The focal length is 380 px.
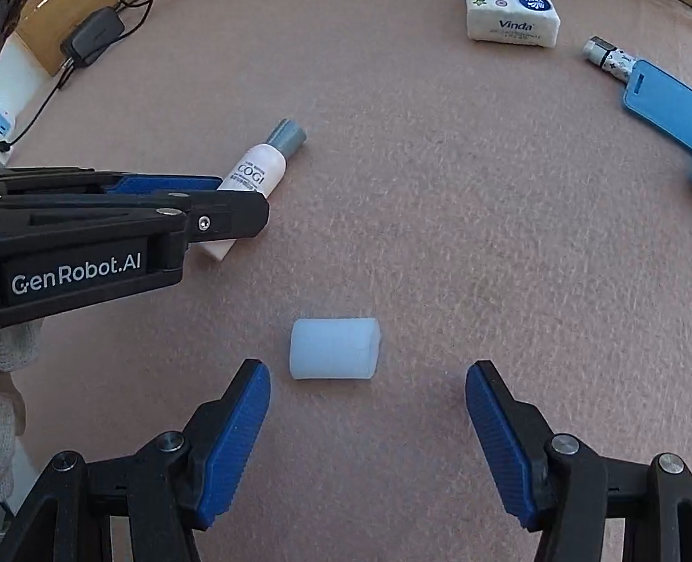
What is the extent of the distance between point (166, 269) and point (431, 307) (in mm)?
93

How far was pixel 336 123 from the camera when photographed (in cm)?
18.1

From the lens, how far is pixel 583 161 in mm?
145

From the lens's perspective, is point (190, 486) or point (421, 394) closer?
point (190, 486)

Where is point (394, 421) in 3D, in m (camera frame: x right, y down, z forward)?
(0.016, 0.049, 0.127)

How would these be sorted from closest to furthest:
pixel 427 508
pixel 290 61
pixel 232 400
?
pixel 232 400
pixel 427 508
pixel 290 61

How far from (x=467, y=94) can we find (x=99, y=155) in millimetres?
244

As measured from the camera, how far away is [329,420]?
0.13 m

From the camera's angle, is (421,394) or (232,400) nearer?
(232,400)

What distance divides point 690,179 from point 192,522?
233 millimetres

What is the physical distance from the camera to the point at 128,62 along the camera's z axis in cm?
27.4

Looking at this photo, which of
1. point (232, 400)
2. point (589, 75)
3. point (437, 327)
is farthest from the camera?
point (589, 75)

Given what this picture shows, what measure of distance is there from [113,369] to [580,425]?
0.659 ft

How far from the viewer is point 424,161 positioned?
16.2 centimetres

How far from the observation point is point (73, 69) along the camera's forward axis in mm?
288

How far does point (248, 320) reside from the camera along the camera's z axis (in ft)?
0.50

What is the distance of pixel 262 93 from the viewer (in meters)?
0.20

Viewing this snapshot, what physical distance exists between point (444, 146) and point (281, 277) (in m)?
0.09

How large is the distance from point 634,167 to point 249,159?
0.18m

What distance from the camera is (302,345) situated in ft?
0.43

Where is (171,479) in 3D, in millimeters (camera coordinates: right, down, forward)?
(-35, 40, 64)

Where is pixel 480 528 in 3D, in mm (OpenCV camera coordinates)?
(45, 85, 106)

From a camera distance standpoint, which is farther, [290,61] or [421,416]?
[290,61]
